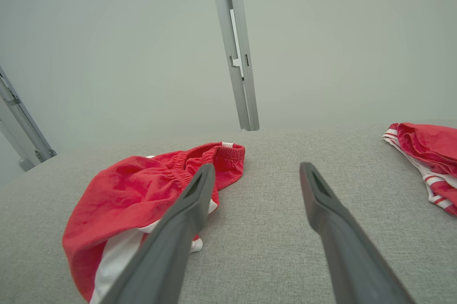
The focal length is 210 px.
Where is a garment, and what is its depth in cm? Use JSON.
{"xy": [135, 189], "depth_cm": 22.3}
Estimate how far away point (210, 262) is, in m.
0.212
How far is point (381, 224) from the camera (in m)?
0.219
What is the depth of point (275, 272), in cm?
19.5
